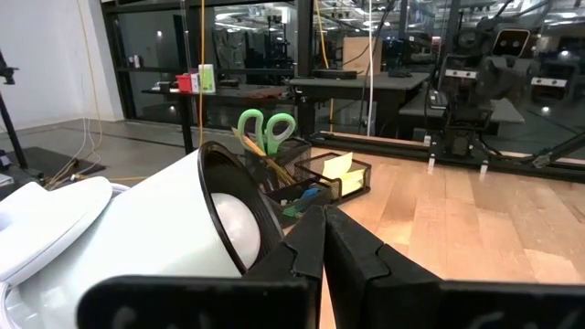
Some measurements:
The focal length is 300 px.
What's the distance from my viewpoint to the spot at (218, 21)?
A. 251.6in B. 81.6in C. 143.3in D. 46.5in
C
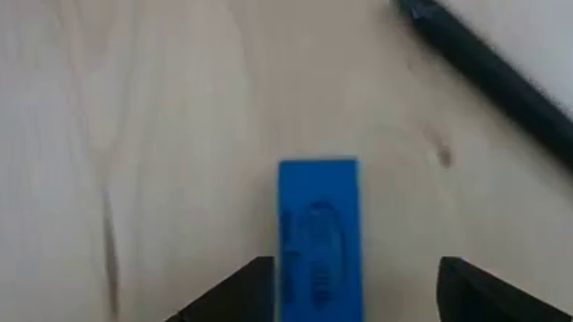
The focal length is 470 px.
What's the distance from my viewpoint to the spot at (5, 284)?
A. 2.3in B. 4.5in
B
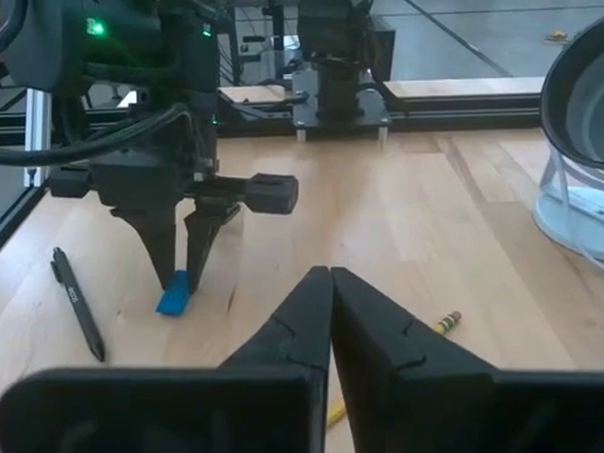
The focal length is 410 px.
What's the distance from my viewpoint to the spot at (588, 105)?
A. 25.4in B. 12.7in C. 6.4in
B
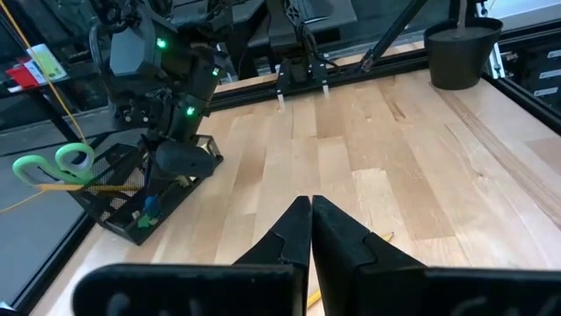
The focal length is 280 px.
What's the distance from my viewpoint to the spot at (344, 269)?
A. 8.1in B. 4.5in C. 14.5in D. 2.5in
D
